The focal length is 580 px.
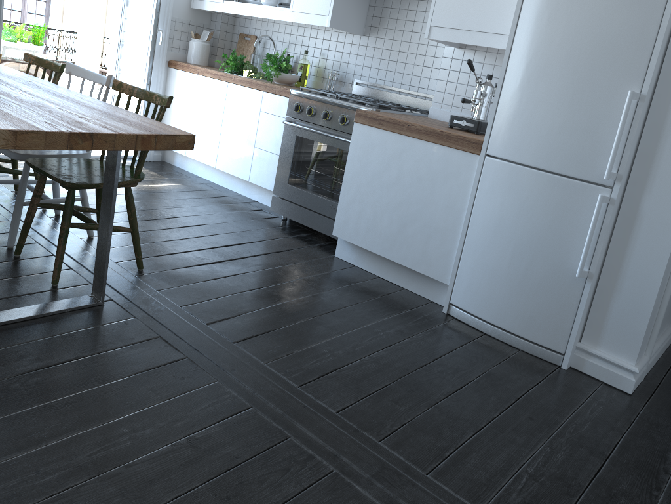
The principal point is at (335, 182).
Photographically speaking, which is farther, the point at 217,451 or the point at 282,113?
the point at 282,113

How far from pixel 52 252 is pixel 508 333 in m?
2.15

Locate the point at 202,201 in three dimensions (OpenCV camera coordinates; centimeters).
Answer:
(-93, 13, 404)

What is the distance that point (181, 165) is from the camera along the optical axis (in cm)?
492

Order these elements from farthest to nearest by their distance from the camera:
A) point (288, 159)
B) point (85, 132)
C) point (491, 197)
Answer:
point (288, 159), point (491, 197), point (85, 132)

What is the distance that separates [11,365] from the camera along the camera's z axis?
1795 millimetres

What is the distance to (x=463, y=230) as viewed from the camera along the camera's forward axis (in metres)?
2.80

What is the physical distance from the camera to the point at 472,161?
277 cm

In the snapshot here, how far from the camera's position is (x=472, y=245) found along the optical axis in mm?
2764

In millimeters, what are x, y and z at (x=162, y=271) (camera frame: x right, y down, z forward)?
(-817, 417, 2731)

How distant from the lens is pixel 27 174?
2.66 metres

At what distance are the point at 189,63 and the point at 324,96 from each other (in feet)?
5.79

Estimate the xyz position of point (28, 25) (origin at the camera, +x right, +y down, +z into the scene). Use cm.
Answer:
(-588, -301, 1105)

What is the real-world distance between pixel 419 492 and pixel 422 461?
0.15m

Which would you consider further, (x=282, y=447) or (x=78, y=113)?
(x=78, y=113)

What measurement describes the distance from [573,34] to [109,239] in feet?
6.77

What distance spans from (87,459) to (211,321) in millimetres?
874

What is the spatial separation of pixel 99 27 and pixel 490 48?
11.4 metres

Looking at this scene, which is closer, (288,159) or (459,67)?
(459,67)

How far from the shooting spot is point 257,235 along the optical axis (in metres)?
3.54

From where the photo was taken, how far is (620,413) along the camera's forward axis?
87.7 inches

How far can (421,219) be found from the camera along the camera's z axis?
2.96 meters

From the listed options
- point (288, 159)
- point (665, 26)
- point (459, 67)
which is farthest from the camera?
point (288, 159)
